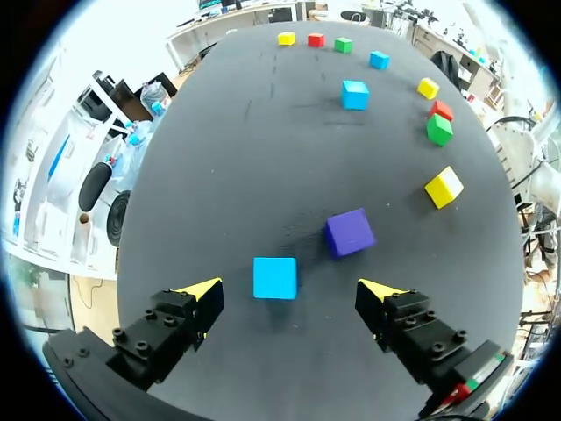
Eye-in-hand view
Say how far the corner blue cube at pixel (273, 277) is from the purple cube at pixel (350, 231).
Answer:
65 millimeters
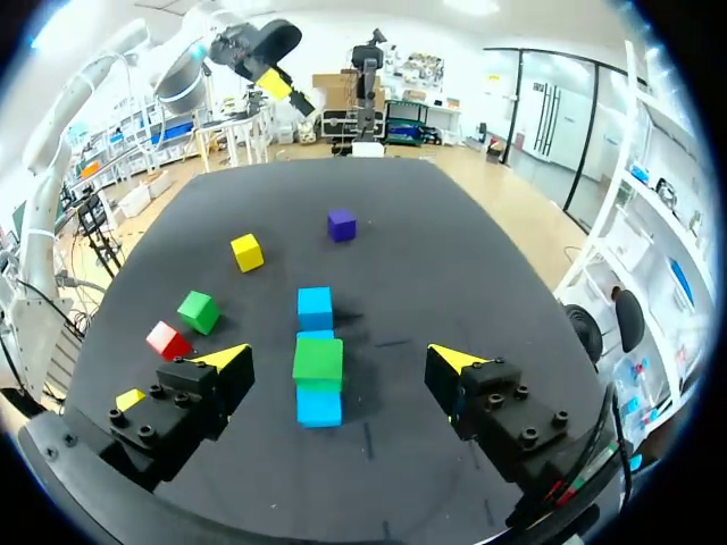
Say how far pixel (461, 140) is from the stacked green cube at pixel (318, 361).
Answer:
4967 millimeters
